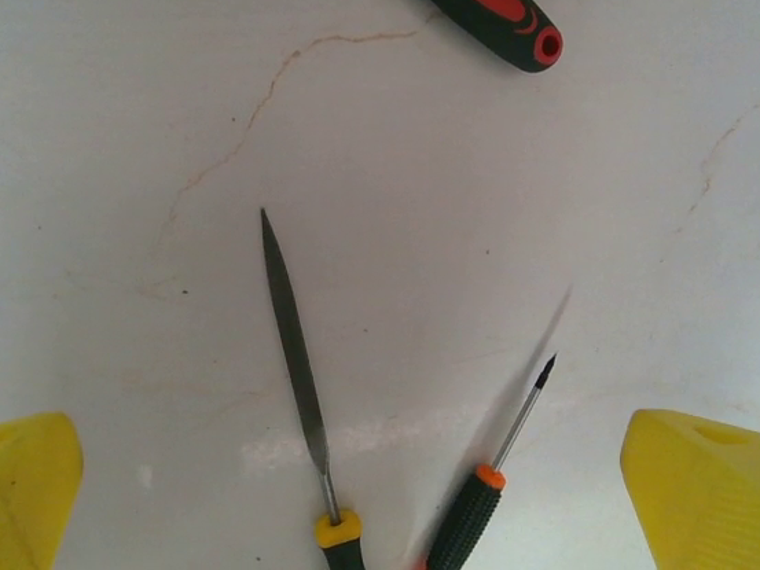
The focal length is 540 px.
1. left or right: which way does the file near [293, 337] go to reach the small screwdriver near [485, 508]?
Right.
2. Given the small screwdriver near [485, 508], is the file near [293, 337] down or up from it in the picture?
Up.
